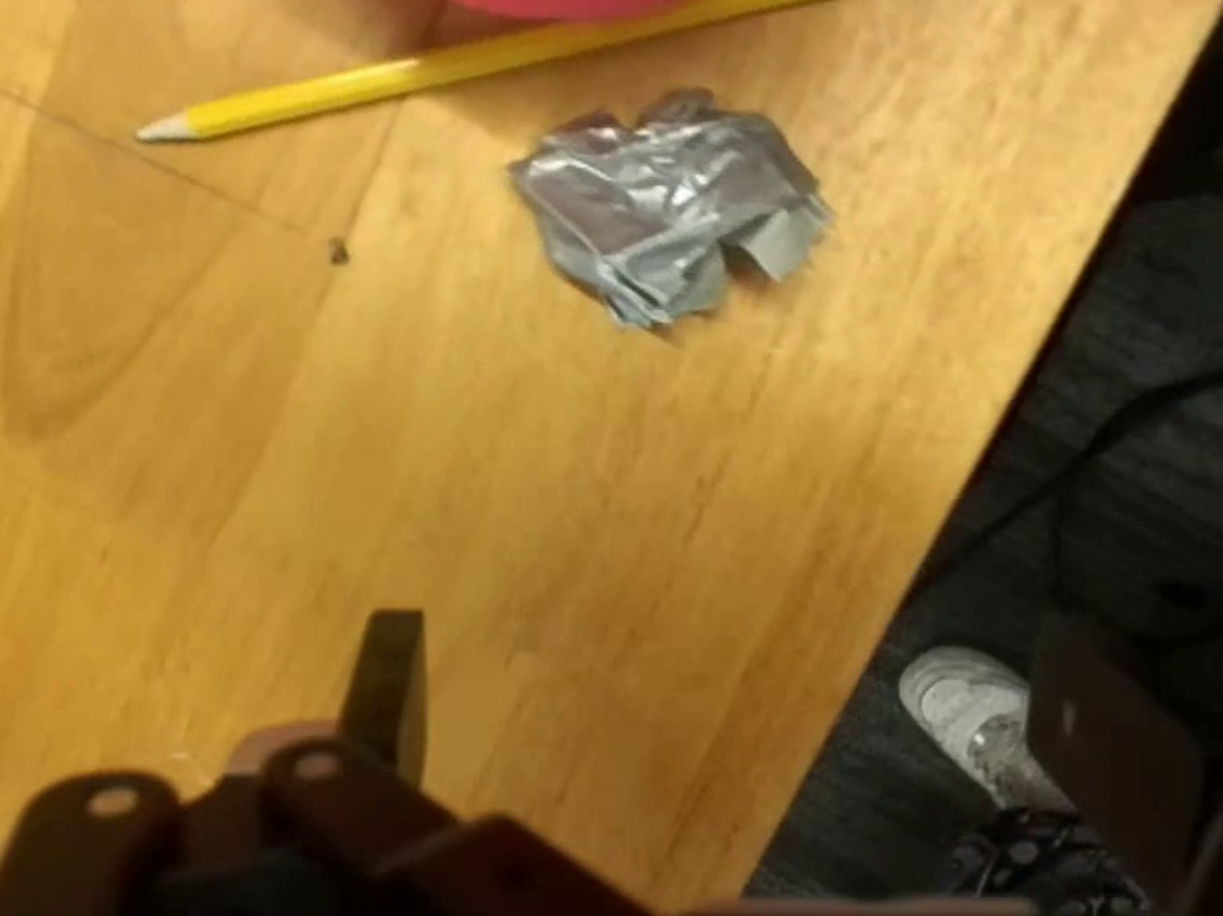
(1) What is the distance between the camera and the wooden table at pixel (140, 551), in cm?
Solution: approximately 27.2 cm
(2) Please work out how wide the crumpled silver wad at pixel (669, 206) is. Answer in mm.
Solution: approximately 53 mm
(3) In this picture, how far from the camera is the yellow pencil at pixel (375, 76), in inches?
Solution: approximately 9.6 in
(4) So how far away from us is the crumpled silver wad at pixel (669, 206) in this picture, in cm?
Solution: approximately 22.4 cm
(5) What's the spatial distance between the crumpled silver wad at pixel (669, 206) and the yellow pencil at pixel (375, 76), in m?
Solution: approximately 0.072 m
